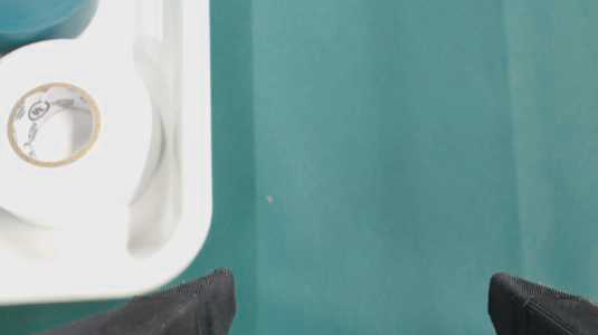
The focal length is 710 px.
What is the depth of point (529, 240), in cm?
29.4
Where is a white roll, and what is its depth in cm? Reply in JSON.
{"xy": [81, 139], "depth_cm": 30.0}
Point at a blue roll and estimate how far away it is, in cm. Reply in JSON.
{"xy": [28, 20], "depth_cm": 28.8}
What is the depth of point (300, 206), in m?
0.296
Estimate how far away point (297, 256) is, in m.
0.291
